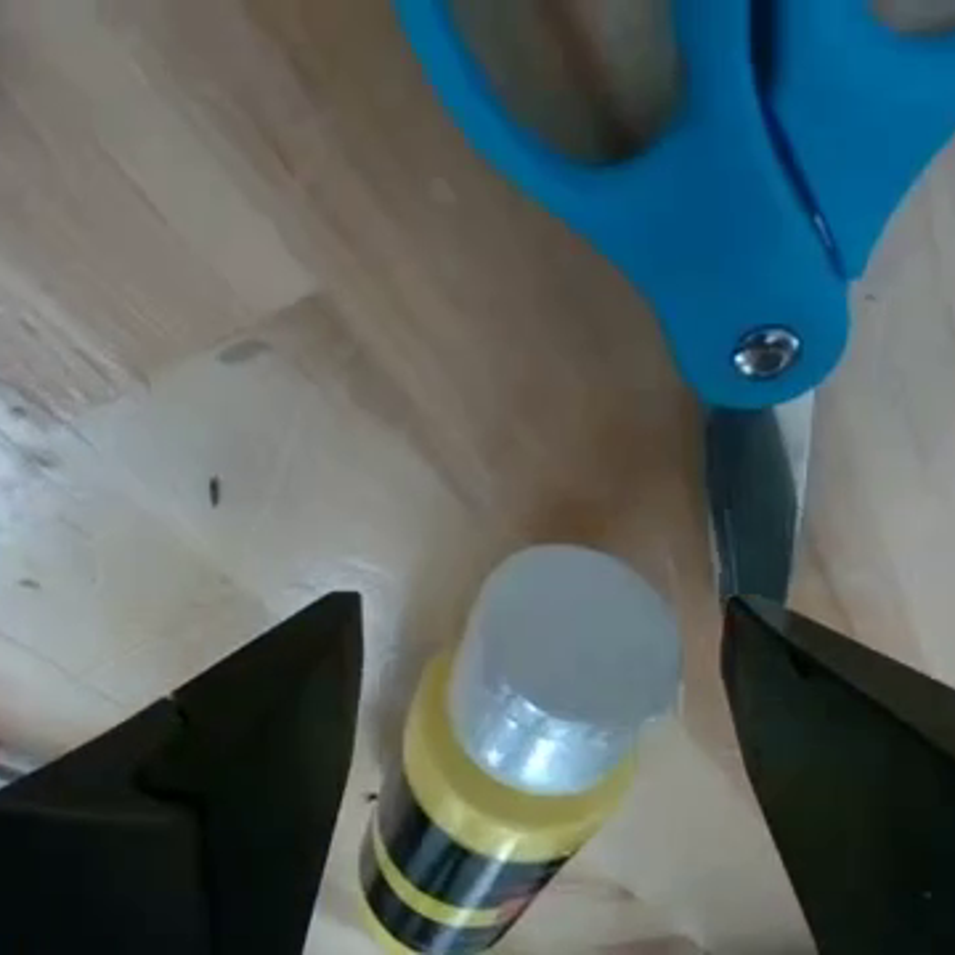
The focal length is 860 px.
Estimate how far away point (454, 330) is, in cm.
9.4
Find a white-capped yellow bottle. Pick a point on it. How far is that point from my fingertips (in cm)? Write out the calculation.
Where the fingertips would meet: pixel (548, 626), depth ≈ 10.9 cm
White-capped yellow bottle: pixel (537, 701), depth ≈ 10.3 cm
Ahead = object depth − fingertip depth = 10.3 − 10.9 = -0.6 cm
Right of the fingertips ≈ -0.2 cm
Down from the fingertips ≈ 0.8 cm
Distance = √(ahead² + right² + down²) = √((-0.6)² + (-0.2)² + 0.8²) = 1.0 cm
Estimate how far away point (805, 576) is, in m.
0.125
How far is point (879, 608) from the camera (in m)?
0.130
